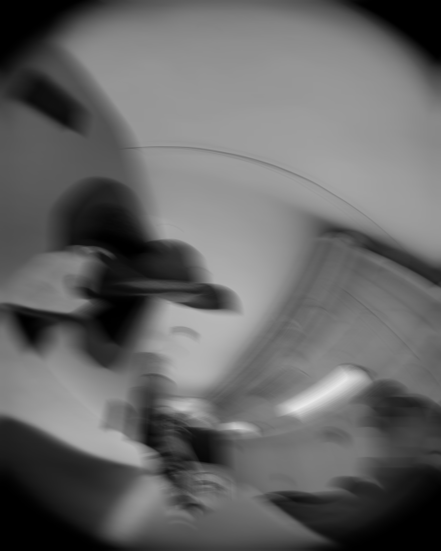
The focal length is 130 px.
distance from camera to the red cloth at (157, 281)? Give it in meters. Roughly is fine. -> Approx. 0.1 meters
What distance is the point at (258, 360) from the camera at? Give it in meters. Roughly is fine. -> Approx. 2.1 meters
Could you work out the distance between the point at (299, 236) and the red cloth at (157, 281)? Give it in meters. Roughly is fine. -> Approx. 1.8 meters
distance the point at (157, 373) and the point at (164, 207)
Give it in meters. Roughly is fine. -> Approx. 2.5 meters
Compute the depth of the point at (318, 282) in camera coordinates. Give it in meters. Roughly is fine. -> Approx. 1.4 meters
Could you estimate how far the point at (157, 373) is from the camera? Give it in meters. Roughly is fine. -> Approx. 1.7 meters
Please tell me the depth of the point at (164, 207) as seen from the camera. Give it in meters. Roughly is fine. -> Approx. 1.2 meters
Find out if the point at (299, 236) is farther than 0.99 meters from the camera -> Yes
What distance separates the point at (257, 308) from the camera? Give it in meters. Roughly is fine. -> Approx. 1.8 meters
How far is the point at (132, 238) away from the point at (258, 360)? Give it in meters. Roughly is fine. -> Approx. 2.8 meters
